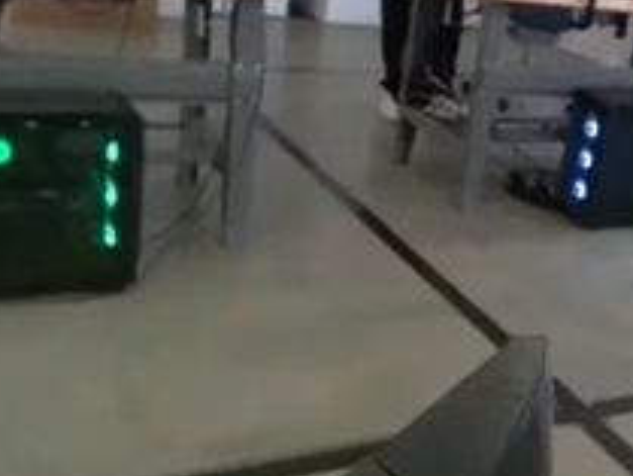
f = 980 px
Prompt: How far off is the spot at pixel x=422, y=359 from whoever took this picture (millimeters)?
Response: 2395 mm

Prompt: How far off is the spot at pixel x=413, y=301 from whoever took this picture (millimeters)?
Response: 2686 mm

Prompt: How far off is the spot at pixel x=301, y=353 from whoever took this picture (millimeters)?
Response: 2381 mm

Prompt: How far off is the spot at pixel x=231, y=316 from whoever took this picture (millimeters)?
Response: 2547 mm

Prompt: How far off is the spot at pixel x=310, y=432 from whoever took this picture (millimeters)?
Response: 2082 mm

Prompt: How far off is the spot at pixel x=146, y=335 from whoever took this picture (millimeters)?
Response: 2426 mm

